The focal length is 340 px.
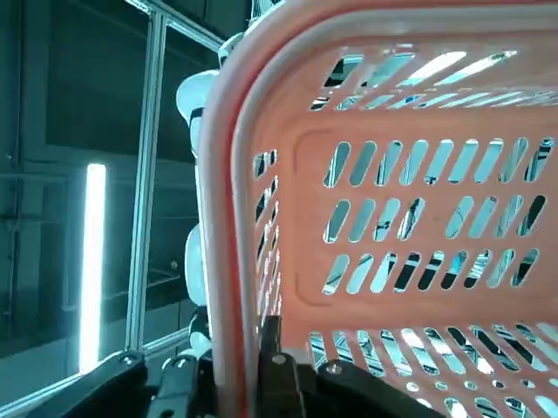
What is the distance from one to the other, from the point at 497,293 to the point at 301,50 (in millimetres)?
239

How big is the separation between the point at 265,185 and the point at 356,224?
3.15 inches

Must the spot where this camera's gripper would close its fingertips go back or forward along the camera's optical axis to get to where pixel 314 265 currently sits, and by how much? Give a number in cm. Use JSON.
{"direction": "forward", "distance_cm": 9.1}

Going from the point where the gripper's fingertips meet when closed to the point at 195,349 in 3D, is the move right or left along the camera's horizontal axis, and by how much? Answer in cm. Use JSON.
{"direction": "left", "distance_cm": 16.2}

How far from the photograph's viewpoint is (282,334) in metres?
0.242

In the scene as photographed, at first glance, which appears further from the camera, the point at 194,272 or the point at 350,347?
the point at 194,272

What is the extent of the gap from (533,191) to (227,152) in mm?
231

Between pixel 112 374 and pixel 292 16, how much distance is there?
109 millimetres

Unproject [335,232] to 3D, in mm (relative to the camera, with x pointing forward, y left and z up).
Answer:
(243, -40, -15)

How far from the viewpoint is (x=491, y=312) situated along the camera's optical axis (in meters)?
0.244

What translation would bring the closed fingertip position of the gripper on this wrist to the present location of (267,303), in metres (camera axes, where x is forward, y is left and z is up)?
(0.030, -0.002, 0.004)

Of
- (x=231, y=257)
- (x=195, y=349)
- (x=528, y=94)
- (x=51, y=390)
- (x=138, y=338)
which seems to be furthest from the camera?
(x=138, y=338)

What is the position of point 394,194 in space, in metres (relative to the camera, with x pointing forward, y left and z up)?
(0.233, -0.079, 0.011)

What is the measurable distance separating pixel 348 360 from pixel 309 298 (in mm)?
51

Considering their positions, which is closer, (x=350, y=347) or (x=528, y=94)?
(x=528, y=94)

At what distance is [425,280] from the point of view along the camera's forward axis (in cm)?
24.7

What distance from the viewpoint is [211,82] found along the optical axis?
1.884 ft

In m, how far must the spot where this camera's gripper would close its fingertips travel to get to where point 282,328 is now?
0.095

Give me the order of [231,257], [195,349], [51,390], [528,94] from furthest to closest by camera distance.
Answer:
[51,390]
[195,349]
[528,94]
[231,257]

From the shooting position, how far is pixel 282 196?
235 millimetres

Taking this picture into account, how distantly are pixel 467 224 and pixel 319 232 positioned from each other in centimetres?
10.4

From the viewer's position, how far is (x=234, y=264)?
9.6cm

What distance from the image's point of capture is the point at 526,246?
0.769ft

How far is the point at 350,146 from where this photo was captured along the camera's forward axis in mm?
228

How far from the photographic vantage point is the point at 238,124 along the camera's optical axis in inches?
3.48

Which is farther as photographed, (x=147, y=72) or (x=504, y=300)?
(x=147, y=72)

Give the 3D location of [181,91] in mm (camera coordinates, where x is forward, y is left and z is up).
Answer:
(626, 183, 221)
